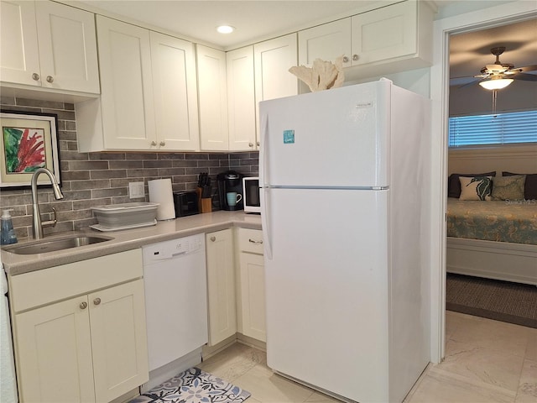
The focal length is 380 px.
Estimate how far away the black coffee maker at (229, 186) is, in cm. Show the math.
Edges: (229, 170), (229, 210)
True size ≈ 34.4 cm
Apparent size = 210 - 170 = 40 px
Distance from the camera = focal length · true size / apparent size = 380 · 34.4 / 40 = 326.8 cm
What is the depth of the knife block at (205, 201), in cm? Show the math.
Edges: (202, 187), (205, 213)
True size ≈ 21.1 cm
Apparent size = √((205 - 202)² + (213 - 187)²) = 26 px
Distance from the camera = focal length · true size / apparent size = 380 · 21.1 / 26 = 308.4 cm
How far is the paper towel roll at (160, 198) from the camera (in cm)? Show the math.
Edges: (159, 178), (163, 220)
True size ≈ 30.4 cm
Apparent size = √((163 - 159)² + (220 - 178)²) = 42 px
Distance from the camera = focal length · true size / apparent size = 380 · 30.4 / 42 = 275.0 cm
